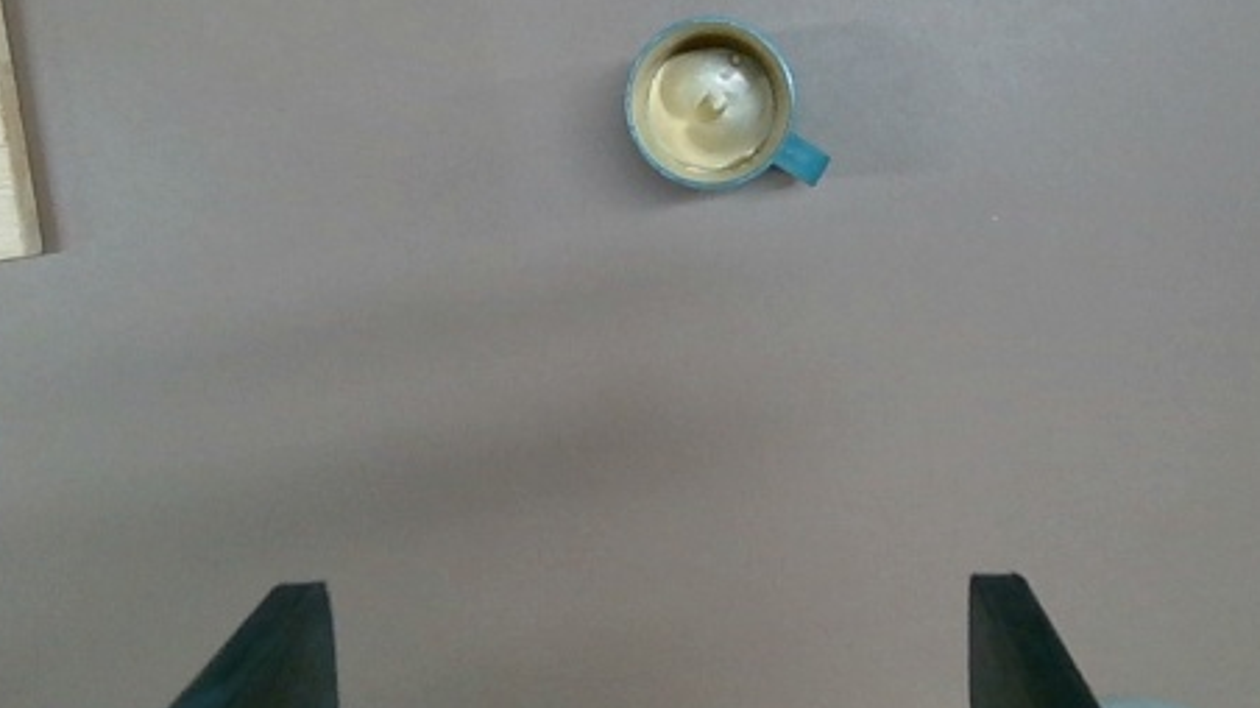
[INFO] the cup at column 712, row 90 aperture needed: 9.0 cm.
[INFO] the cup at column 712, row 90 z distance from camera: 60.8 cm.
